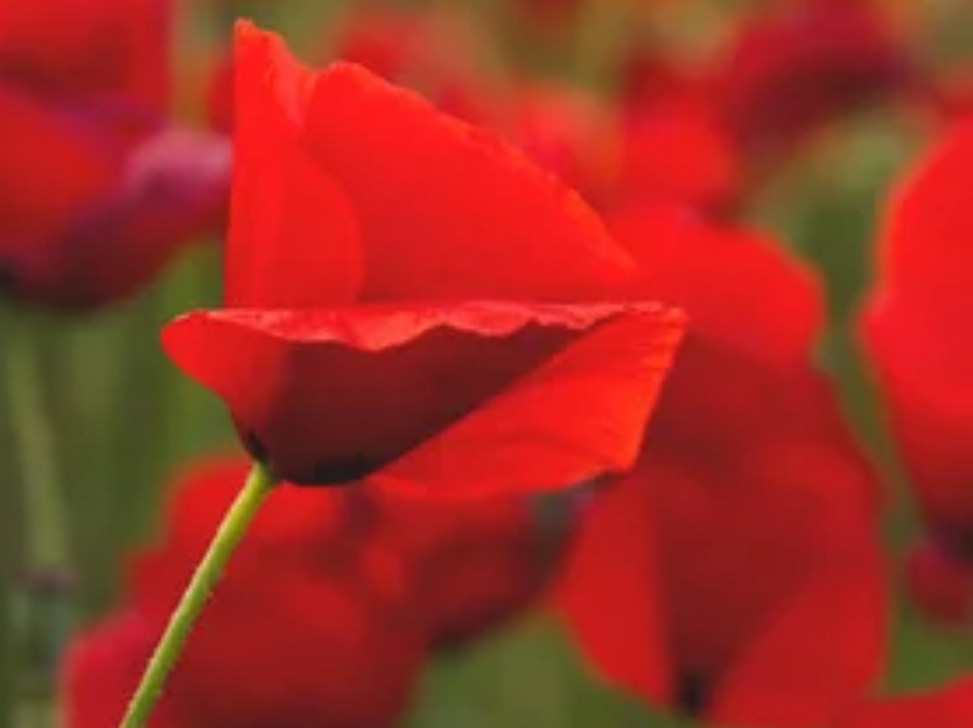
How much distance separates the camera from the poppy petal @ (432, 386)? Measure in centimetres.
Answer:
40.8 centimetres
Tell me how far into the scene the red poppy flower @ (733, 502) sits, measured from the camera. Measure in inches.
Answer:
19.6 inches
